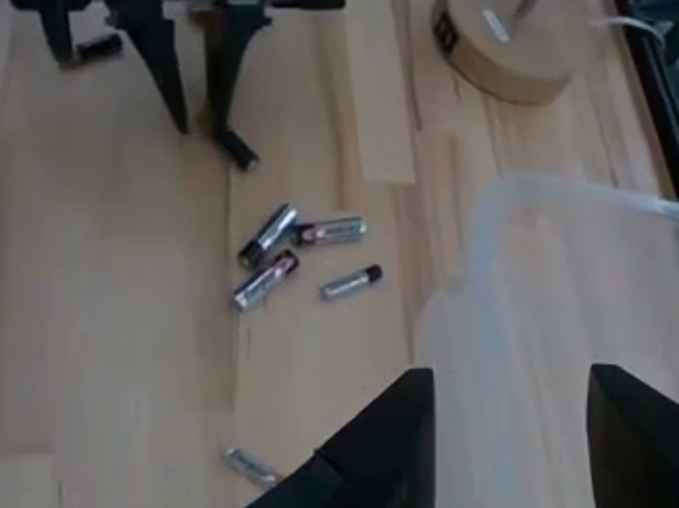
### Give me the side offset to the black-and-copper Duracell battery at pixel x=280, y=223, measured from the fingertips. Answer in inches. No need to be exact. Answer in a sentence.
The arm's lateral step to align the jaws with the black-and-copper Duracell battery at pixel x=280, y=223 is 4 inches to the left.

### What's the depth to the black-and-copper Duracell battery at pixel x=280, y=223 (inches)? No need to be exact. Answer in a sentence.
The estimated depth of the black-and-copper Duracell battery at pixel x=280, y=223 from the camera is 17 inches.

